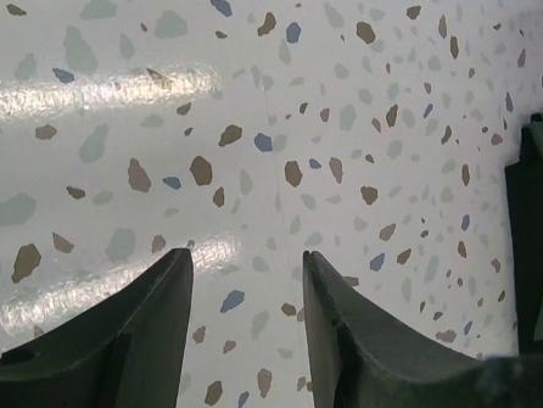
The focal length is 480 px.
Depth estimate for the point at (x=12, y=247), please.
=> Looks like 24.3 centimetres.
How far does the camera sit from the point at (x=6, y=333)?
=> It's roughly 24.5 centimetres from the lens.
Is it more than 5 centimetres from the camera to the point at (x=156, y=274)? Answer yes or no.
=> Yes.
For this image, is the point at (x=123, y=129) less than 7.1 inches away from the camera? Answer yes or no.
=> No.
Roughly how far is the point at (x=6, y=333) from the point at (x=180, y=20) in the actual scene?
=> I get 19.9 centimetres.
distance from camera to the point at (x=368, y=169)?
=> 37.8 centimetres, roughly.
